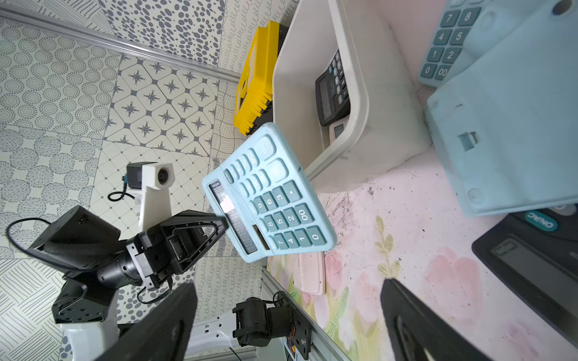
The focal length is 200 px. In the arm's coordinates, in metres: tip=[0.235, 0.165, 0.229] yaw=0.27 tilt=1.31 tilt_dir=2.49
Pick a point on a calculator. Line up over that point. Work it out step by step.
Calculator: pixel (268, 193)
Spot straight below the gripper: (519, 284)
Offset right in the picture ≈ -0.074 m
Offset up in the picture ≈ 0.071 m
Picture right, in the arm's axes = (cos(yaw), sin(yaw)) = (cos(0.27), sin(0.27)) = (0.964, 0.267)
Picture up, in the arm's axes = (-sin(yaw), cos(yaw)) = (-0.267, 0.964)
Move = offset right * picture right + offset up * picture up = -0.074 * (0.964, 0.267) + 0.071 * (-0.267, 0.964) = (-0.090, 0.049) m
Target = tip + move = (0.235, 0.165) + (-0.090, 0.049) = (0.145, 0.214) m
Distance to move = sqrt((-0.090)^2 + 0.049^2) = 0.102 m
Lined up to begin with (within 0.02 m)? 0.102 >= 0.02, so no
